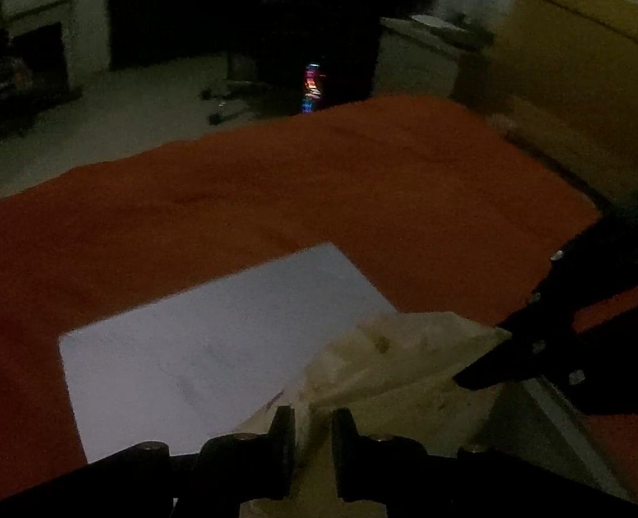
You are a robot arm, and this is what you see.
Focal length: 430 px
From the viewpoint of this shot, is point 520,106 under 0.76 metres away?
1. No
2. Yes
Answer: 1
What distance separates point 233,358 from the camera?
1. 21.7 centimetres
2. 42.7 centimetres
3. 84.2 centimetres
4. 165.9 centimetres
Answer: 2
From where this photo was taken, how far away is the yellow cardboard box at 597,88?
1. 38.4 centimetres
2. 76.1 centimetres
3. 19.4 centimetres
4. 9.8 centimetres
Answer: 2
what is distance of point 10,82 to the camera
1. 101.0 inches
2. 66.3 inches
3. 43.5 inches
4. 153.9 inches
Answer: 2
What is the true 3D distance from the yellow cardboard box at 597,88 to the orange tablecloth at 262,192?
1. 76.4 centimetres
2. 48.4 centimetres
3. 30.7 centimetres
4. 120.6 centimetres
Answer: 1
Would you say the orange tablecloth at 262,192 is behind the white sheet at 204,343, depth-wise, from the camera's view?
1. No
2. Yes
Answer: 2
